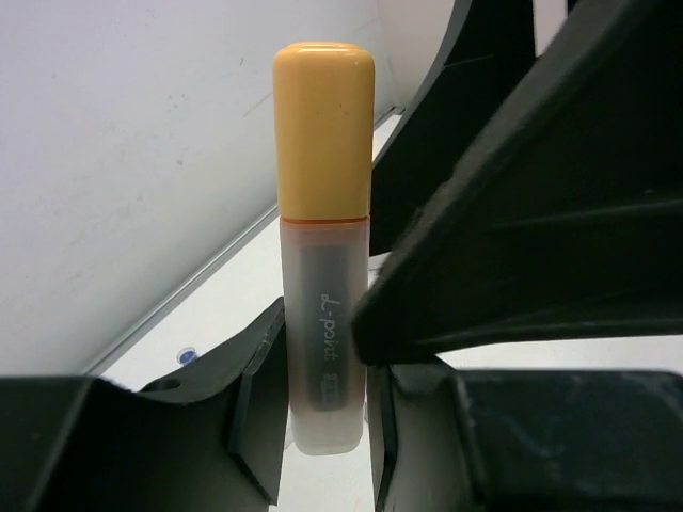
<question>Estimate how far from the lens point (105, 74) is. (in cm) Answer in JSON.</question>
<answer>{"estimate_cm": 49.9}</answer>
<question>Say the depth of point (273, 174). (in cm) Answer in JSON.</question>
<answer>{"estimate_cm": 74.0}</answer>
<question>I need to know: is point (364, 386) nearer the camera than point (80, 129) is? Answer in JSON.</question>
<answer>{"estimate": true}</answer>
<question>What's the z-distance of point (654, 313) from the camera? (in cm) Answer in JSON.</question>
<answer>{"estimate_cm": 7.1}</answer>
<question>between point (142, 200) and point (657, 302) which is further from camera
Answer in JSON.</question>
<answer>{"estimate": "point (142, 200)"}</answer>
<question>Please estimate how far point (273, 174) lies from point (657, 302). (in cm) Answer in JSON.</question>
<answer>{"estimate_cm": 71.0}</answer>
